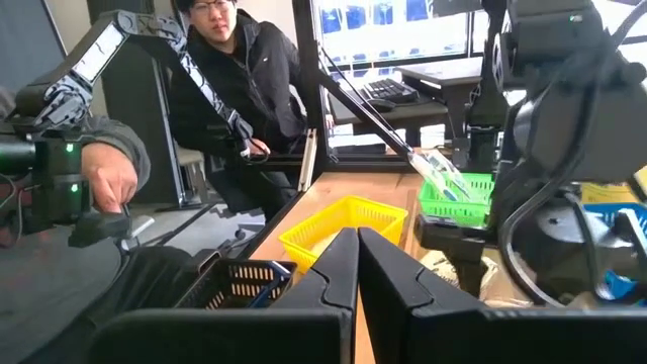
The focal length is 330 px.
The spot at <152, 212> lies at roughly 272.3cm from the camera.
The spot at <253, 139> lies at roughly 91.9cm from the camera.
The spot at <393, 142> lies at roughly 72.5cm from the camera.
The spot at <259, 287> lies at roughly 40.7cm from the camera.
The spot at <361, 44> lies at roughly 334.9cm from the camera.
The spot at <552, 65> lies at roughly 21.9cm from the camera.
